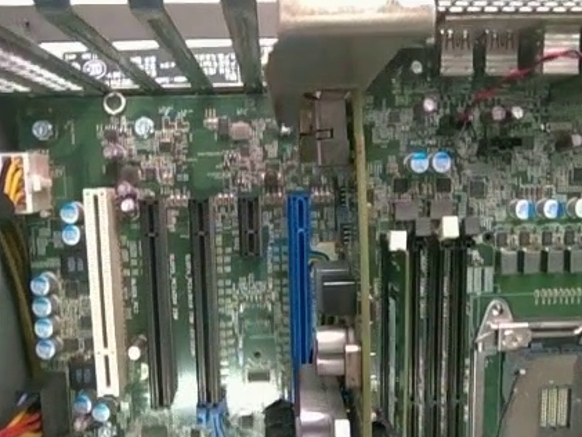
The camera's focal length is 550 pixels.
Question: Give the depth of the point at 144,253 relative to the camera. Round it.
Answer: 23 centimeters.

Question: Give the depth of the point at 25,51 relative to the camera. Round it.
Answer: 16 centimeters.

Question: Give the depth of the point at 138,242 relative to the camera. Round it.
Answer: 23 centimeters.

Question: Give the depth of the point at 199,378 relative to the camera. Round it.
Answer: 23 centimeters.

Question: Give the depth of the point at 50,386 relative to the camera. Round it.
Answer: 22 centimeters.

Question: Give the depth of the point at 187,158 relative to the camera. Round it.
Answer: 23 centimeters.

